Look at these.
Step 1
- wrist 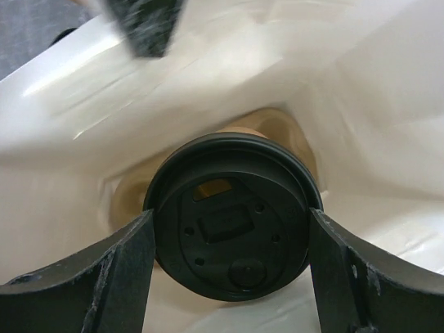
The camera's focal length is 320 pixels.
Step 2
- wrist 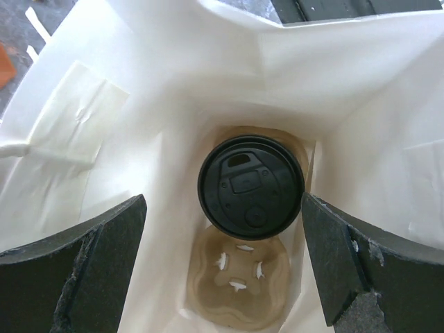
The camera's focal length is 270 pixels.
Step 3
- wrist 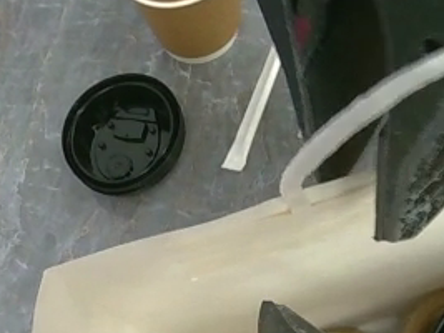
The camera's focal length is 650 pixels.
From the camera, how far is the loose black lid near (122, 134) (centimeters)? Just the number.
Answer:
48.3
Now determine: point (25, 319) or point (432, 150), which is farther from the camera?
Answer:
point (25, 319)
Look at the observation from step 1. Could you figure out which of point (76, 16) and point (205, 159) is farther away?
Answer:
point (76, 16)
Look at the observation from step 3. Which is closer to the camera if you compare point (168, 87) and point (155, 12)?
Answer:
point (155, 12)
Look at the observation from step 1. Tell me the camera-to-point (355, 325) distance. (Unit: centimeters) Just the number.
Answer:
8.7
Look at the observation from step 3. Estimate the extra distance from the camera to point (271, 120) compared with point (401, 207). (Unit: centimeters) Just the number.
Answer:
33.7
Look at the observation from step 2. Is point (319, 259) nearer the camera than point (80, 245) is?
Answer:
no
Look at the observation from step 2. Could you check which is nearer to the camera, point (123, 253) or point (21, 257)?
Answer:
point (21, 257)
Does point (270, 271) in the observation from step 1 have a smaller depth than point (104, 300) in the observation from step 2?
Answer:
no
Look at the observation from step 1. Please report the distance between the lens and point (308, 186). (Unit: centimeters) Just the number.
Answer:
14.5
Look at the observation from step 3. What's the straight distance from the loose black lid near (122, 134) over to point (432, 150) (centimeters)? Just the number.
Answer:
36.9
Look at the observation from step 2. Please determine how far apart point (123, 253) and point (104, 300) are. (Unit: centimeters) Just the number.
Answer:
2.2
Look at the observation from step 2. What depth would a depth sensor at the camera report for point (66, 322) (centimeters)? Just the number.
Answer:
7.7
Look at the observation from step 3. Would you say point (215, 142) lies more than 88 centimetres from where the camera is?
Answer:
no
